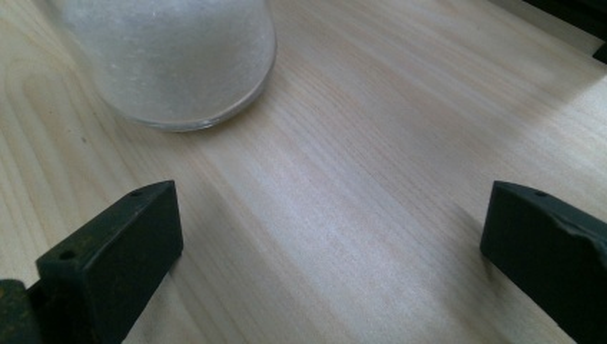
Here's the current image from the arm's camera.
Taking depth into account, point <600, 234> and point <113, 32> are 146 mm apart.
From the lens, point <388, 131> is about 157 mm away.
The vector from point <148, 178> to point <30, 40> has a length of 131 mm.
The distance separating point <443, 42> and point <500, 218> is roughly 137 mm.
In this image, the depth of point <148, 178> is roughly 145 mm.
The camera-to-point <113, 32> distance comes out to 105 mm.
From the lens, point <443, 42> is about 186 mm away.
